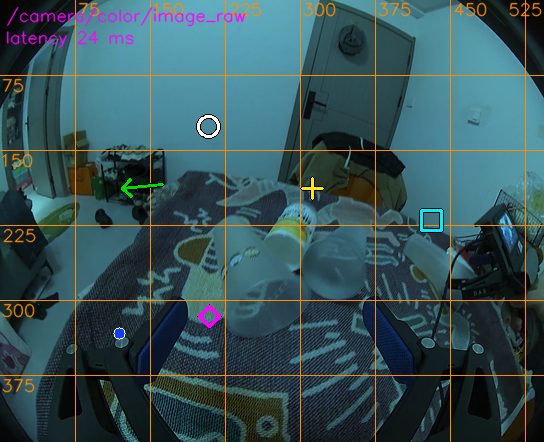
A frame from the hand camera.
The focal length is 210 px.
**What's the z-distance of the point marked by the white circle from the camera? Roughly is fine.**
Roughly 145 centimetres from the viewpoint.

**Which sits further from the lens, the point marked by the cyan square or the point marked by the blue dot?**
The point marked by the cyan square, by depth.

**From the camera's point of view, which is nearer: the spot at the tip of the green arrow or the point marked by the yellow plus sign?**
The point marked by the yellow plus sign is in front.

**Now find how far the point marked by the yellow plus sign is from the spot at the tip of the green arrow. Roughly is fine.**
It's about 169 centimetres.

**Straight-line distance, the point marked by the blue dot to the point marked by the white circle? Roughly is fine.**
166 centimetres

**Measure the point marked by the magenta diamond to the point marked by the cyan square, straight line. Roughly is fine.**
Roughly 133 centimetres.

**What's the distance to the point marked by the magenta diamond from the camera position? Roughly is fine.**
Approximately 22 centimetres.

